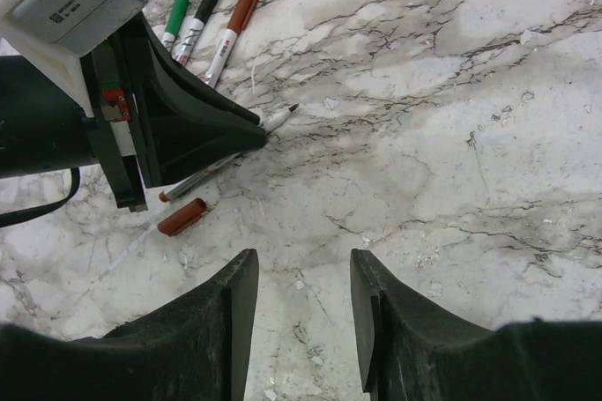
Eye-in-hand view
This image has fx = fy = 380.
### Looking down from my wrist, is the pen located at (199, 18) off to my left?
Yes

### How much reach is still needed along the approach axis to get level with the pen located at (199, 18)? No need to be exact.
274 mm

